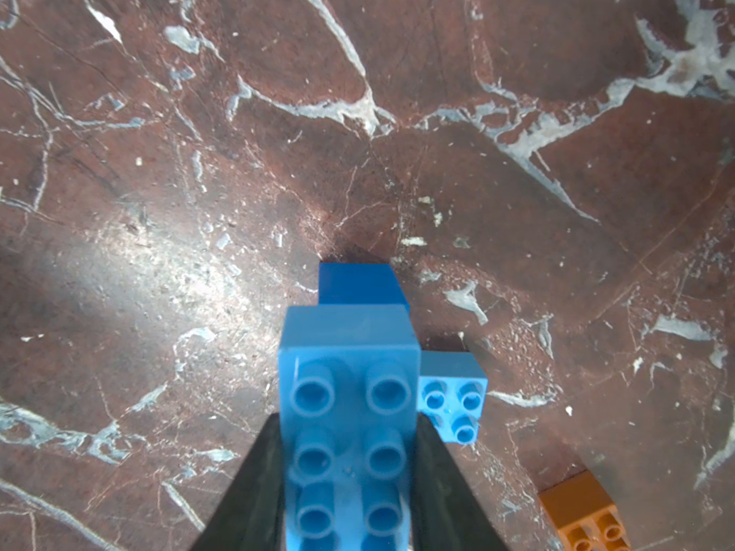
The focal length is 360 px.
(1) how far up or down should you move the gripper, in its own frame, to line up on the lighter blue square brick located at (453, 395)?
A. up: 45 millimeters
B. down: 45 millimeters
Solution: B. down: 45 millimeters
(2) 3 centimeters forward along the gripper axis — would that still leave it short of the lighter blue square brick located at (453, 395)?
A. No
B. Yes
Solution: B. Yes
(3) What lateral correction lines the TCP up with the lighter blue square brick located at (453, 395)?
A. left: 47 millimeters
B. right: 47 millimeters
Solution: B. right: 47 millimeters
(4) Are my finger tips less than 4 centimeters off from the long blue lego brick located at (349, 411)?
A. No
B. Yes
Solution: B. Yes
